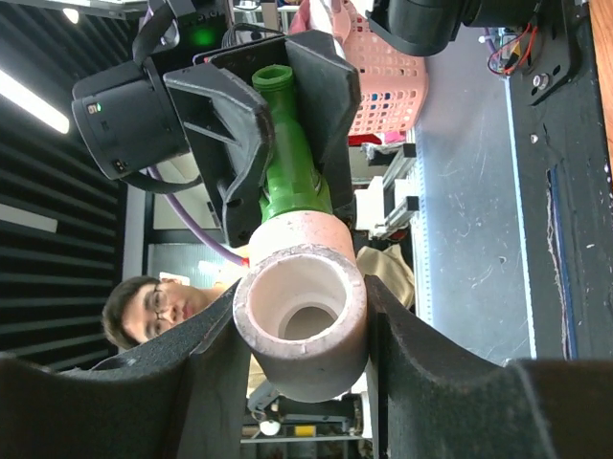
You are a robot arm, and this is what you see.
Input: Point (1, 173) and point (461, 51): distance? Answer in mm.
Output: ~2770 millimeters
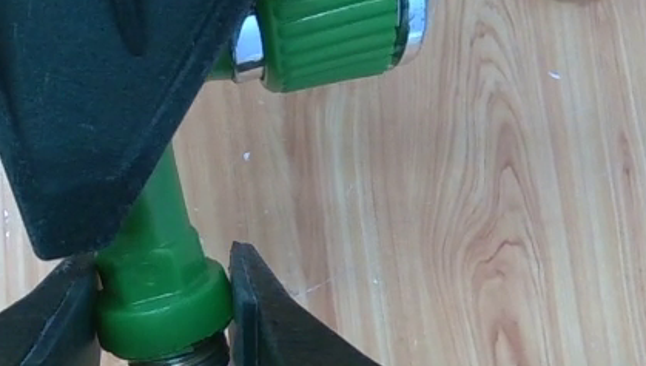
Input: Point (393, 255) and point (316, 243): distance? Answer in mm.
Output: ~40 millimeters
